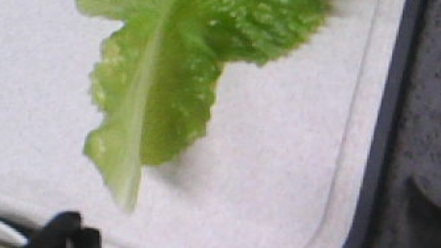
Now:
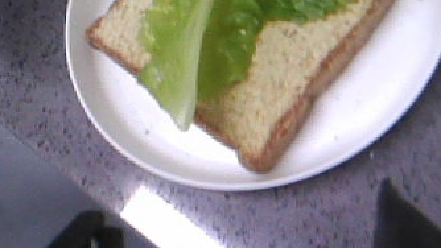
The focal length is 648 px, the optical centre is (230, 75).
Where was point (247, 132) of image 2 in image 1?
out of view
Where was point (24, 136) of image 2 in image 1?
out of view
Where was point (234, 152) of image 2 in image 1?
out of view
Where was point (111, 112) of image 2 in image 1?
out of view
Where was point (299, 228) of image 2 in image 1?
out of view
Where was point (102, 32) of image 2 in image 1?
out of view
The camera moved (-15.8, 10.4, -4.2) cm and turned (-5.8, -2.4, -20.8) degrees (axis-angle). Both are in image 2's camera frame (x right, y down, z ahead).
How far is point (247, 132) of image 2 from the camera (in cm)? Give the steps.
Match in image 1: out of view, so can't triangulate
Depth by eye ≈ 27.6 cm
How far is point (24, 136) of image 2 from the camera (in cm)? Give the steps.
Match in image 1: out of view, so can't triangulate
Depth by eye ≈ 33.4 cm
